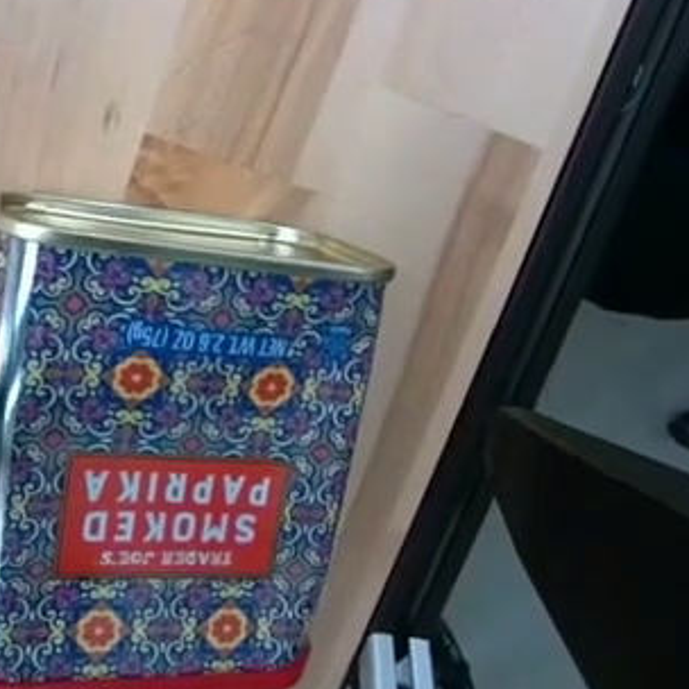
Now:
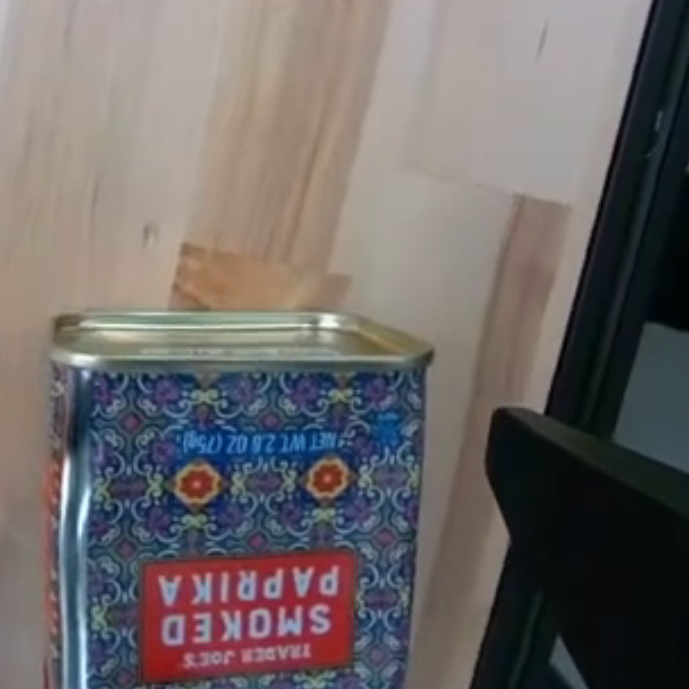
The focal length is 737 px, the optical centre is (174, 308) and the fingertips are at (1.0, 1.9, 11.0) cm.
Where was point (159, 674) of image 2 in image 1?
[75, 569]
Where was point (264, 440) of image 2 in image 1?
[212, 340]
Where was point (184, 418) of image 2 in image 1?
[132, 306]
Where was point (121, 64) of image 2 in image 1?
out of view
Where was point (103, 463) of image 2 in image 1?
[39, 345]
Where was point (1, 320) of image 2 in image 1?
out of view
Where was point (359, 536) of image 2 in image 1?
[295, 449]
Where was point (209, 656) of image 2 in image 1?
[129, 555]
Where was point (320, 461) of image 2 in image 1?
[267, 368]
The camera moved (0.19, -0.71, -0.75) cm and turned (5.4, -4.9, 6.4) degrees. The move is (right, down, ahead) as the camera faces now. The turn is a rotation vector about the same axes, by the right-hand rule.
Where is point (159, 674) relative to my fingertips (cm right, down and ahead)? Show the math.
Match in image 1: (75, 569)
Lens distortion: small
Corrected for the turn = (75, 569) rotated by (-5.4, 4.9, -6.4) degrees = (170, 654)
Shift in y = 654 - 674 = -20 px
Pixels from centre = 654 - 308 = 346 px
Depth = (focal length * move down - pixels from centre * move ahead) / shift = (737 * (-0.71) - 346 * (-0.75)) / (-20) = (-523.27 - (-259.5)) / (-20) = -263.77 / (-20) = 13.2 cm
Right of the camera = (x - centre x) * depth / focal length = (159 - 174) * 13.2 / 737 = -0.3 cm
Down from the camera = (y - centre y) * depth / focal length = (674 - 308) * 13.2 / 737 = 6.6 cm
Offset = (right, down, depth) - fingertips = (-0.3, 6.6, 13.2) - (1.0, 1.9, 11.0) = (-1.3, 4.7, 2.2) cm
Between the fingers? no
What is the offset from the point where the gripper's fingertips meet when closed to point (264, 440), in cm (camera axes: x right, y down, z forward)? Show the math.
Match in image 1: (212, 340)
Lens distortion: small
Corrected for the turn = (212, 340) rotated by (-5.4, 4.9, -6.4) degrees = (283, 402)
Shift in y = 402 - 440 = -38 px
Pixels from centre = 402 - 308 = 94 px
Depth = (focal length * move down - pixels from centre * move ahead) / shift = (737 * (-0.71) - 94 * (-0.75)) / (-38) = (-523.27 - (-70.5)) / (-38) = -452.77 / (-38) = 11.9 cm
Right of the camera = (x - centre x) * depth / focal length = (264 - 174) * 11.9 / 737 = 1.5 cm
Down from the camera = (y - centre y) * depth / focal length = (440 - 308) * 11.9 / 737 = 2.1 cm
Offset = (right, down, depth) - fingertips = (1.5, 2.1, 11.9) - (1.0, 1.9, 11.0) = (0.5, 0.2, 0.9) cm
Between the fingers? maybe
